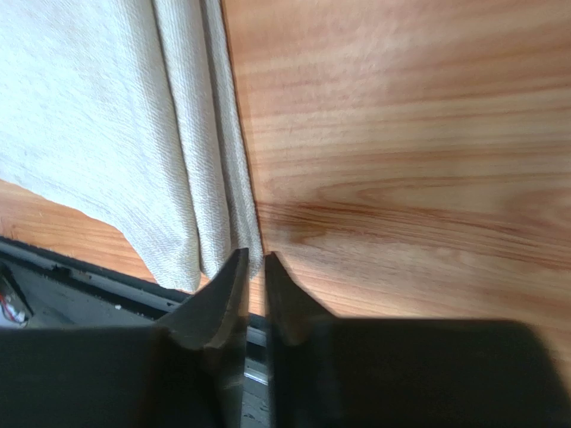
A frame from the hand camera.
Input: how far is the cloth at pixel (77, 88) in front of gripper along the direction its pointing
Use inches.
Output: 3
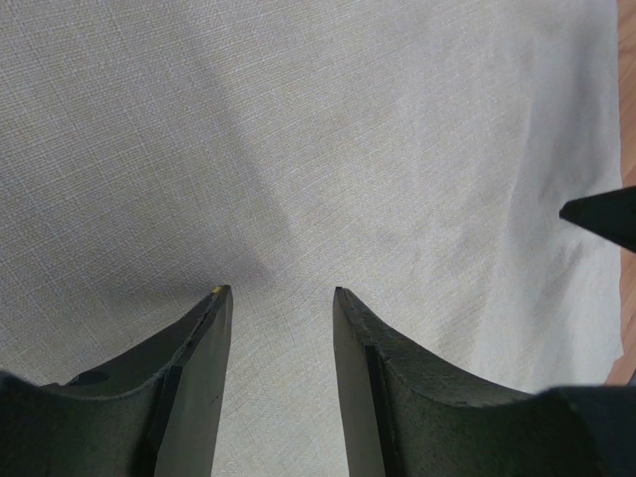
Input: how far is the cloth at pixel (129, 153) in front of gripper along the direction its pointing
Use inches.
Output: 1
